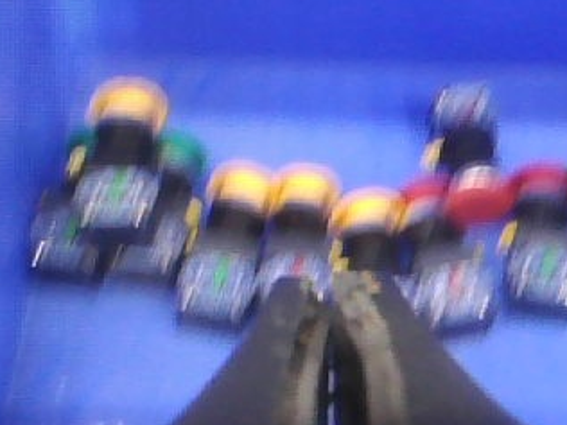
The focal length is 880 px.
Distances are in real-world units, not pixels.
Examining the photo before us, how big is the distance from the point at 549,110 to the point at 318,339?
46.9cm

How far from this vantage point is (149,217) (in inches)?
16.29

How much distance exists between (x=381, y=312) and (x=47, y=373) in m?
0.34

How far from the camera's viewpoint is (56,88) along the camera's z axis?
47.5cm

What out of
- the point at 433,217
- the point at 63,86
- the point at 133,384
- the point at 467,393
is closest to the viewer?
the point at 467,393

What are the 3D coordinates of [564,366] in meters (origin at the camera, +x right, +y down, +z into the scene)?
(0.136, 0.075, 0.433)

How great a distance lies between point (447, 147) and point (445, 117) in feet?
0.06

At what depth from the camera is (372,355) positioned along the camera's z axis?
90 millimetres

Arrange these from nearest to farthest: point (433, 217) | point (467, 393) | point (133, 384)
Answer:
point (467, 393) < point (133, 384) < point (433, 217)

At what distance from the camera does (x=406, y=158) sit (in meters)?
0.50

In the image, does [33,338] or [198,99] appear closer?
[33,338]

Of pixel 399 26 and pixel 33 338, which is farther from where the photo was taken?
pixel 399 26

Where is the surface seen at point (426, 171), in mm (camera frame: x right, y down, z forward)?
(81, -23, 498)

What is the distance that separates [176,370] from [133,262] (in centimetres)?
5.4

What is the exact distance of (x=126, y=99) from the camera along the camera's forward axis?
0.44 m

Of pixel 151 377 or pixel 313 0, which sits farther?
pixel 313 0

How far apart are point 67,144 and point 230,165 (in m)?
0.09

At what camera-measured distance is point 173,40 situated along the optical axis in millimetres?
523

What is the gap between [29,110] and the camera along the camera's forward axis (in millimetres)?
427

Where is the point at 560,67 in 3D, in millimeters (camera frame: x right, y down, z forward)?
(173, -91, 541)

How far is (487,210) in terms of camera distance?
1.526 feet

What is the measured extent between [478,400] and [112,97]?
37.9 centimetres

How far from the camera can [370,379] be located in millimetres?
87
